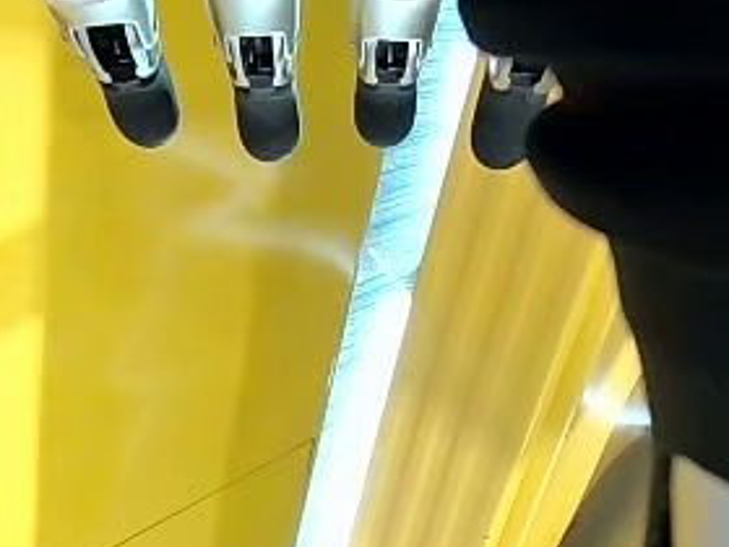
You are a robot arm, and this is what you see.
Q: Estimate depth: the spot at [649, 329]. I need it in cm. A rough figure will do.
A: 7 centimeters.
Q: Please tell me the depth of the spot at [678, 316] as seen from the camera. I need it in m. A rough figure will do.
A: 0.07 meters.
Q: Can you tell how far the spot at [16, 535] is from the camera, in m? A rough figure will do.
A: 0.56 meters.
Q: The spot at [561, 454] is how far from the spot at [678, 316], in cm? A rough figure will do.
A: 16 centimeters.
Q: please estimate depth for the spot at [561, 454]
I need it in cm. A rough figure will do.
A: 22 centimeters.
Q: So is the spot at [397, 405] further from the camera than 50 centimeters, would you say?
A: No.
